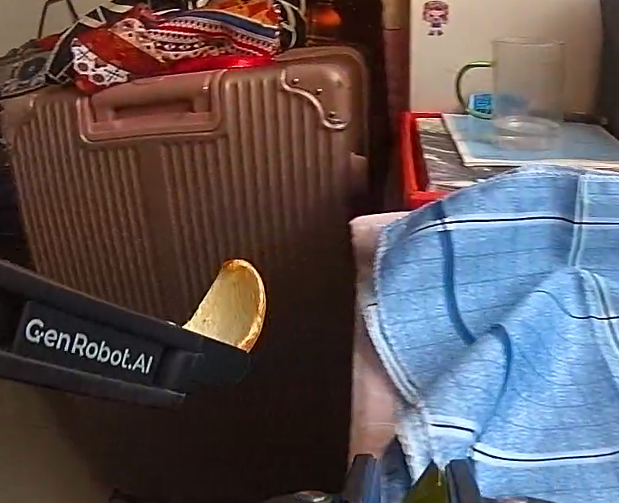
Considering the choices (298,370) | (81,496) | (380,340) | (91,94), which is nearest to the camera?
(380,340)

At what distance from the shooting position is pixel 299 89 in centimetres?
66.1

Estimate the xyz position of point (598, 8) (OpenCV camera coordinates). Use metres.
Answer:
(0.314, -0.288, 0.591)

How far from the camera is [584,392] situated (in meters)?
0.285

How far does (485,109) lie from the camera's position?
2.185ft

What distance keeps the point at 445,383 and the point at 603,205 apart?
218mm

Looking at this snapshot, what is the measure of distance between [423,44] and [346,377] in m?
0.447

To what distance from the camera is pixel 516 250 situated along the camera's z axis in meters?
0.374

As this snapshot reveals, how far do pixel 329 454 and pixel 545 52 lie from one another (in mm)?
654

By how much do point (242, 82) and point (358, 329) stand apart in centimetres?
40.0

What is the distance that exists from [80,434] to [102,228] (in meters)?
0.698

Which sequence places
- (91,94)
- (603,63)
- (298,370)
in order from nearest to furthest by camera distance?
(603,63) → (91,94) → (298,370)

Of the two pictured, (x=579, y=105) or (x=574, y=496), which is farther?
(x=579, y=105)

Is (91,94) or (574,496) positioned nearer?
(574,496)

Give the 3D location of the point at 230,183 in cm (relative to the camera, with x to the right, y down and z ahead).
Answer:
(-9.6, -8.2, 71.9)

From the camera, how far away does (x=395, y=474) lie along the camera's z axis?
20.4 centimetres

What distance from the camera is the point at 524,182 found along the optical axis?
0.370 metres

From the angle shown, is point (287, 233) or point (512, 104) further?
point (287, 233)

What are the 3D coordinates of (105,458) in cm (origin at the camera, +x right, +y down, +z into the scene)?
(-37.7, 35.5, 99.5)

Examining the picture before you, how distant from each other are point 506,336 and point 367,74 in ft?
1.884

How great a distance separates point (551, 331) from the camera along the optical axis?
310mm

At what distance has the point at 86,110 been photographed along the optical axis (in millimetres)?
716

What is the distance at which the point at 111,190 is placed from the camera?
29.54 inches
